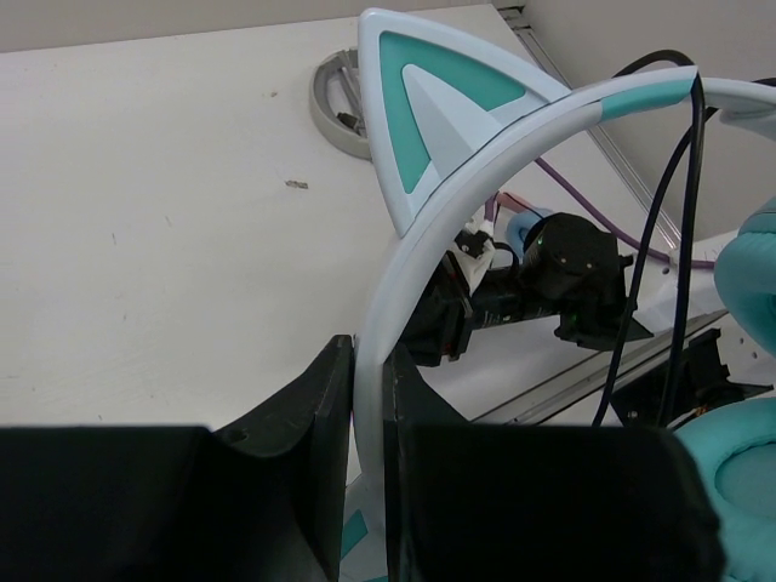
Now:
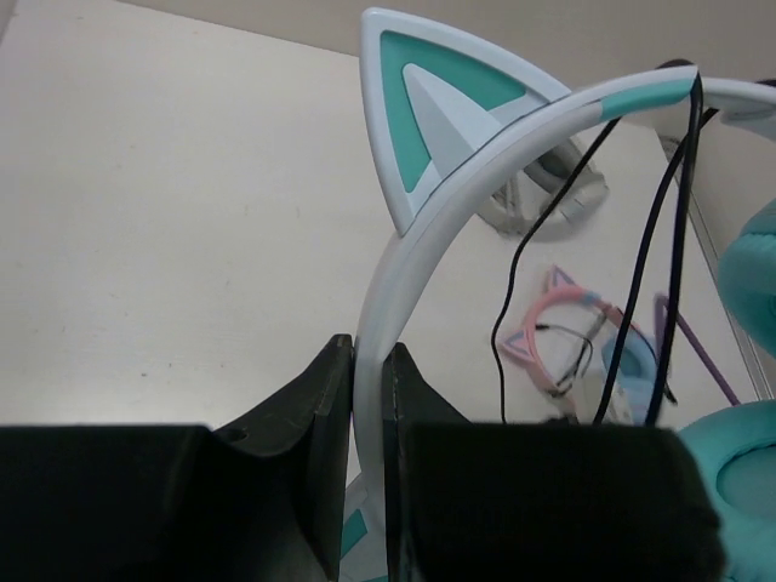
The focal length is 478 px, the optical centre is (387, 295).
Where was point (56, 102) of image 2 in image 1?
out of view
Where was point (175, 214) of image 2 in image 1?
[41, 271]
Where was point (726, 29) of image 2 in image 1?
out of view
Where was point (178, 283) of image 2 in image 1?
[75, 336]
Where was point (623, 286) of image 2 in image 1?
hidden
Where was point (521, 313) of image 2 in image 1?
hidden
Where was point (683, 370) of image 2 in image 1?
hidden
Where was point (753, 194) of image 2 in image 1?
[596, 36]
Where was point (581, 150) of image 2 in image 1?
hidden
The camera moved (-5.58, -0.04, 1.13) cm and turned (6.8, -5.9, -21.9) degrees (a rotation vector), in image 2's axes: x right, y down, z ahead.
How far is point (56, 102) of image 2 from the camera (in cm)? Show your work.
In image 1: out of view, so can't triangulate
Estimated depth ≈ 56.6 cm
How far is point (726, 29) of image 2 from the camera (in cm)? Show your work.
In image 1: out of view, so can't triangulate
Estimated depth ≈ 75.0 cm
